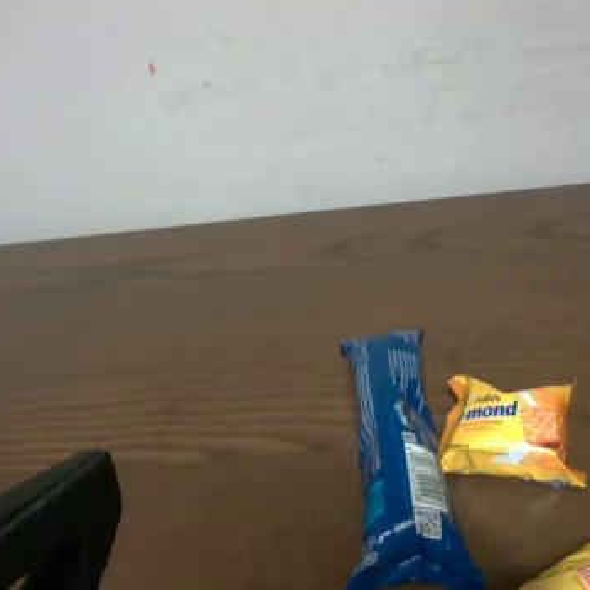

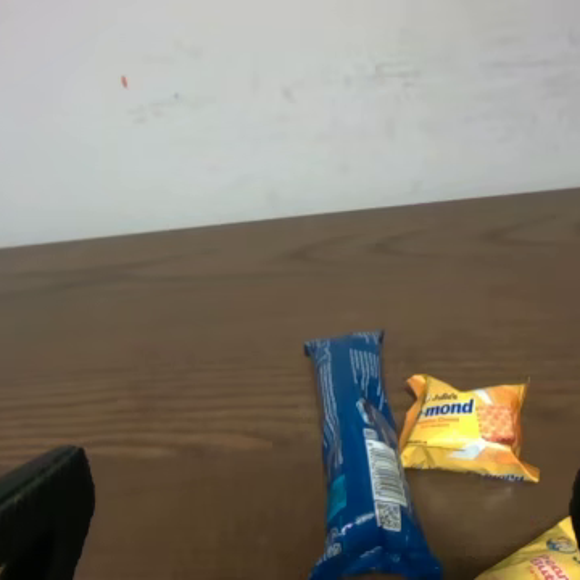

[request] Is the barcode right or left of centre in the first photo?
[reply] Right
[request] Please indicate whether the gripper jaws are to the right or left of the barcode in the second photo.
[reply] Left
